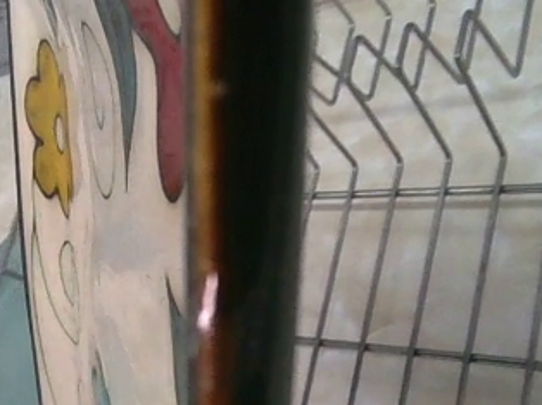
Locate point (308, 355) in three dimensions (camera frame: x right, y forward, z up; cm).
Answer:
(2.0, 36.4, -8.3)

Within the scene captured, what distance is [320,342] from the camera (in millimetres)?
362

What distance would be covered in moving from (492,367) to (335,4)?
0.264 metres

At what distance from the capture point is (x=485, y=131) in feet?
1.171

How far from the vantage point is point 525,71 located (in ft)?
1.173

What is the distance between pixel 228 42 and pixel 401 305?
307mm

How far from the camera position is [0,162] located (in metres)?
0.699

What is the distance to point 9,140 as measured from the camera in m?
0.707

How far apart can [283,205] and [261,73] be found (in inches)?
0.40

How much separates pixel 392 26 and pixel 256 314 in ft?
1.313

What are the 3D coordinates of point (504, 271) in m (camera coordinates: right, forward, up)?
(0.106, 0.319, -0.032)

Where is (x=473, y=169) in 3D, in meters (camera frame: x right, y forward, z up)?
(0.100, 0.351, 0.015)

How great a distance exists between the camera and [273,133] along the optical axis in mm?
52

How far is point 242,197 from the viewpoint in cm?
5.2

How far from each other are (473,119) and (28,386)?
36.6cm

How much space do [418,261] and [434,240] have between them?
0.042 ft

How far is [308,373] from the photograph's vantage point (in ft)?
1.176

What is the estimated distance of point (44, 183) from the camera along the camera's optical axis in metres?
0.187
